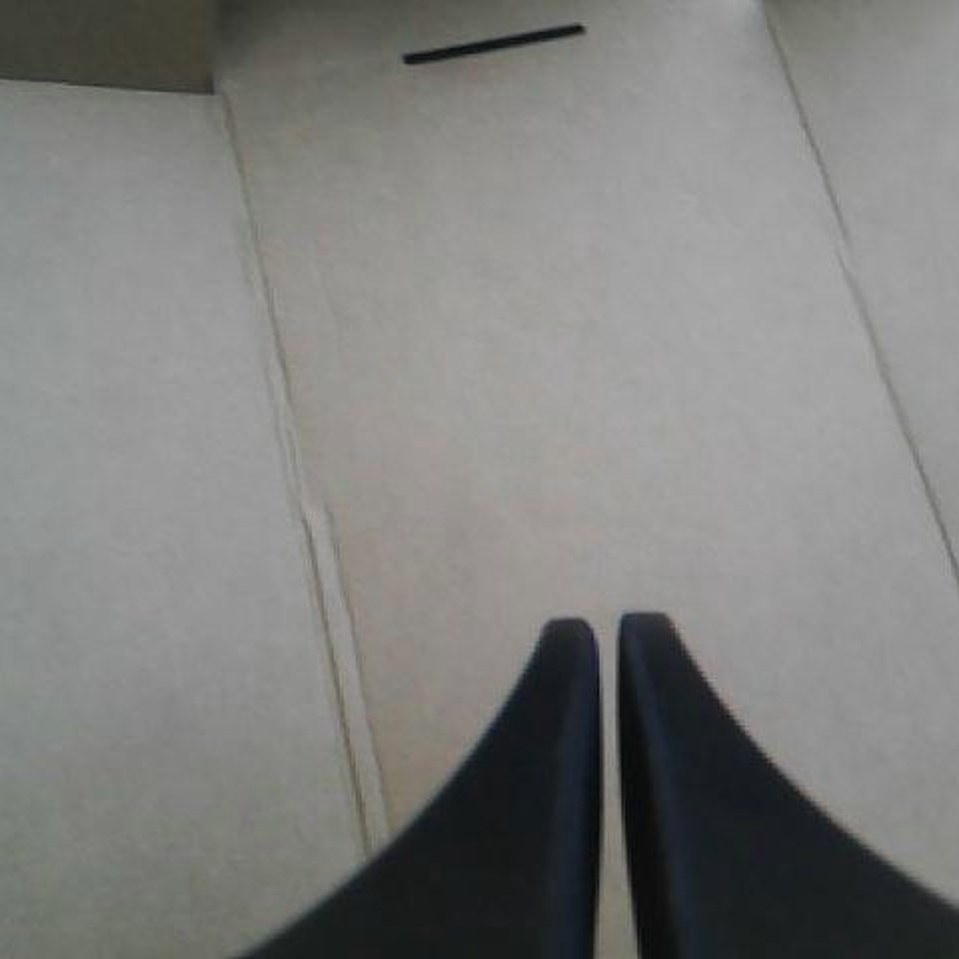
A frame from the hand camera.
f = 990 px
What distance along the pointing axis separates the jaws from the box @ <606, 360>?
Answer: approx. 0.201 meters
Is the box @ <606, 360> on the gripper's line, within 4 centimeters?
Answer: yes
